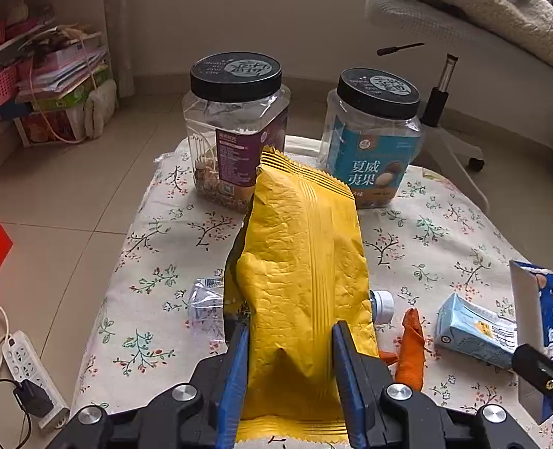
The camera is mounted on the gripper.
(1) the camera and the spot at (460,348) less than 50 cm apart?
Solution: Yes
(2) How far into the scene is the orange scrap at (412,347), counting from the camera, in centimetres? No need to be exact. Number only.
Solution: 26
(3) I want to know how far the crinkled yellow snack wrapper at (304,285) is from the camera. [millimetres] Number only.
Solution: 119
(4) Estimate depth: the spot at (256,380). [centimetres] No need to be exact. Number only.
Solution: 10
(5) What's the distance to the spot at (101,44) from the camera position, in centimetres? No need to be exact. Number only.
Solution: 90
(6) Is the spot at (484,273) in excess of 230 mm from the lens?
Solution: Yes
